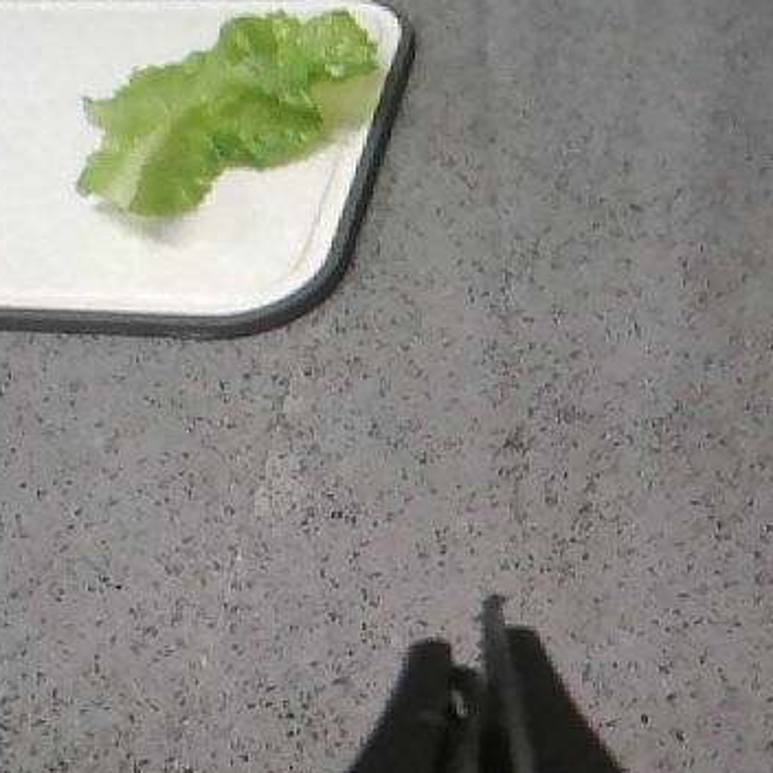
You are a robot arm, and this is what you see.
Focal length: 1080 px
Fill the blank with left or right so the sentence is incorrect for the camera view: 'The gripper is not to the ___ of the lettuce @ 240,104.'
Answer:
Right
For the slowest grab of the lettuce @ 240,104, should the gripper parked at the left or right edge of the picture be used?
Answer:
Right
